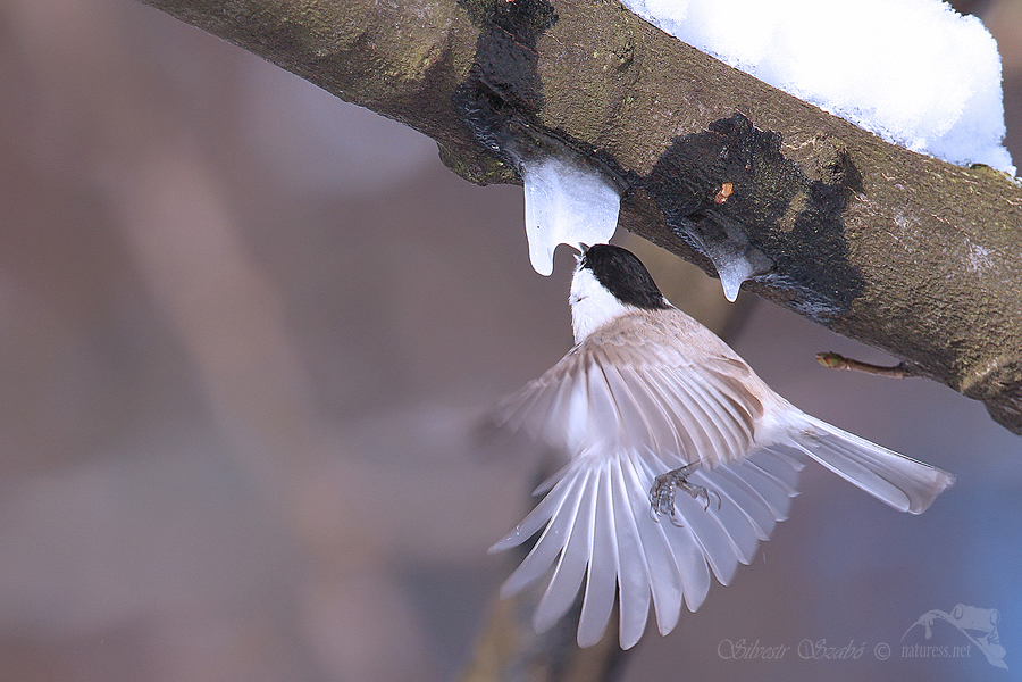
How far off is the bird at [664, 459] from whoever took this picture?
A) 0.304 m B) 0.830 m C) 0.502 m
A) 0.304 m
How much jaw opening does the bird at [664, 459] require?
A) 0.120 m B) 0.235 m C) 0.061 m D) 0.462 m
A) 0.120 m
